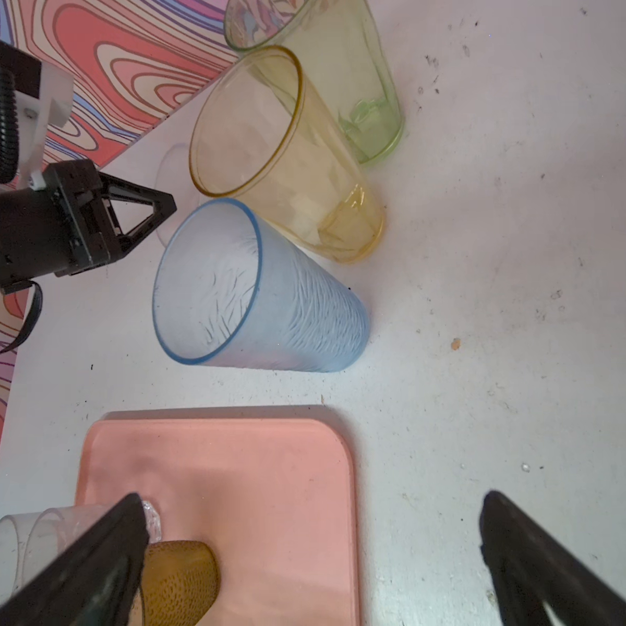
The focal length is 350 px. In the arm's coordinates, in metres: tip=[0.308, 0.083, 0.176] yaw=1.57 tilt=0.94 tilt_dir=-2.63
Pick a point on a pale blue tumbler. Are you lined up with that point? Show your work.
Pale blue tumbler: pixel (249, 314)
Spot straight below the gripper: (445, 465)
Offset right in the image: about -0.044 m
Offset up in the image: about 0.066 m
Image right, in the arm's axes = (cos(yaw), sin(yaw)) = (cos(1.57), sin(1.57)) = (0.001, 1.000)
Image up, in the arm's axes = (-sin(yaw), cos(yaw)) = (-1.000, 0.001)
Move = offset right * image right + offset up * image up = -0.044 * (0.001, 1.000) + 0.066 * (-1.000, 0.001) = (-0.066, -0.044) m
New position = tip + move = (0.308, 0.083) + (-0.066, -0.044) = (0.242, 0.039) m
Distance to move = sqrt((-0.066)^2 + (-0.044)^2) = 0.079 m
Lined up (within 0.02 m)? 0.079 >= 0.02, so no
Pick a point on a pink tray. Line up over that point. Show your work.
Pink tray: pixel (249, 485)
Spot straight below the gripper: (445, 465)
Offset right in the image: about -0.165 m
Offset up in the image: about -0.020 m
Image right, in the arm's axes = (cos(yaw), sin(yaw)) = (cos(1.57), sin(1.57)) = (0.001, 1.000)
Image up, in the arm's axes = (-sin(yaw), cos(yaw)) = (-1.000, 0.001)
Move = offset right * image right + offset up * image up = -0.165 * (0.001, 1.000) + (-0.020) * (-1.000, 0.001) = (0.020, -0.165) m
New position = tip + move = (0.308, 0.083) + (0.020, -0.165) = (0.328, -0.082) m
Distance to move = sqrt(0.020^2 + (-0.165)^2) = 0.166 m
Lined up before moving (within 0.02 m)? 0.166 >= 0.02, so no
